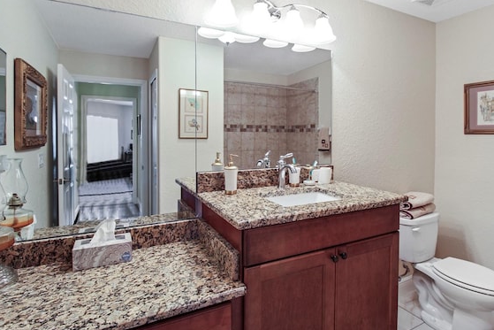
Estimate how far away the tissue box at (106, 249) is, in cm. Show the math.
Edge pixels: (72, 256), (132, 247)
Physical size ≈ 25.0 cm
Apparent size = √((132 - 72)² + (256 - 247)²) = 61 px
Focal length ≈ 270 px
Depth = focal length · physical size / apparent size = 270 · 25.0 / 61 = 110.7 cm
